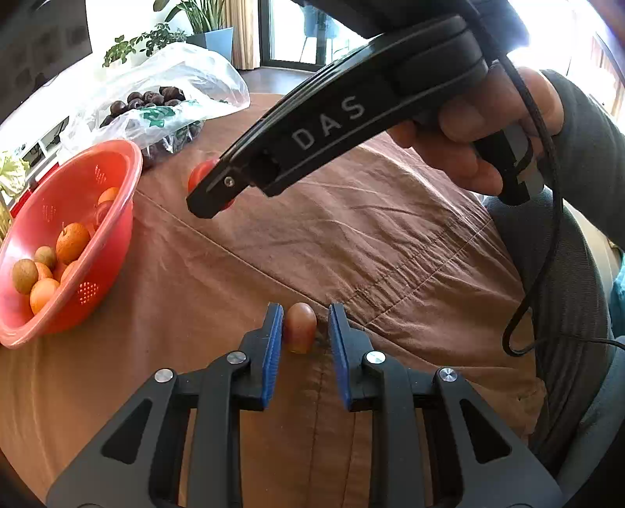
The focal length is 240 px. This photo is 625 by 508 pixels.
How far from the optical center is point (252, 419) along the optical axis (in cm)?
9.6

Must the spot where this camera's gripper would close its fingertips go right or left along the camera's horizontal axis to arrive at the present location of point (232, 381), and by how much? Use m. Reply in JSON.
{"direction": "left", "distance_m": 0.022}

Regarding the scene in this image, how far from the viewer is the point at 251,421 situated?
0.095 m

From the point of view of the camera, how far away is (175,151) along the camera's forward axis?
221 mm

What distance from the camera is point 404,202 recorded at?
0.604 ft

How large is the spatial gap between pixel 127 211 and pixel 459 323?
0.229 m

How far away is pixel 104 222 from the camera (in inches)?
3.66

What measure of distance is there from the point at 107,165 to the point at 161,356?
17.4 centimetres

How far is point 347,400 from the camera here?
0.065 m

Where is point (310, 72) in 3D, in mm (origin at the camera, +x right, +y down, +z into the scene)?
(51, -1761, 1915)

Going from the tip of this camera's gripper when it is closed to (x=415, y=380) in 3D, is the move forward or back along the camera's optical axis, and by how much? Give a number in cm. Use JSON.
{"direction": "back", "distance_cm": 6.3}

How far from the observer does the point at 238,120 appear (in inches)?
10.48

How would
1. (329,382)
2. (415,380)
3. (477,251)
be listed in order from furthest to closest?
(477,251) > (329,382) > (415,380)

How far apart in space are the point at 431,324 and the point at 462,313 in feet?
0.084

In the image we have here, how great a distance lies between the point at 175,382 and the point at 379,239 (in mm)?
146

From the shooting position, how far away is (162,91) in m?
0.269

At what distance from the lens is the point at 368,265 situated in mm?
148

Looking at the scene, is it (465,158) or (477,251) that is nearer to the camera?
(465,158)

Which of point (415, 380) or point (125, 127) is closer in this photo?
point (415, 380)

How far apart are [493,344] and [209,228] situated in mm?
214

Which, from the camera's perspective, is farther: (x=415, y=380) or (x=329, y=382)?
(x=329, y=382)

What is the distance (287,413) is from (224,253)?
0.105 m

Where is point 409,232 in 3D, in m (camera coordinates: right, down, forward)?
(0.077, -0.013, 0.166)

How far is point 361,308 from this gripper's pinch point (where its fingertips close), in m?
0.032

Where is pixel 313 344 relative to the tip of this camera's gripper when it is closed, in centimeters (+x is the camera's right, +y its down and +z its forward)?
(0.5, 1.5, -1.1)

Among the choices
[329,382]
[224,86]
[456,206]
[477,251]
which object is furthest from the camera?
[224,86]

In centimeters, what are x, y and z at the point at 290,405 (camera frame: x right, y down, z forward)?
(-0.7, 7.7, 10.2)
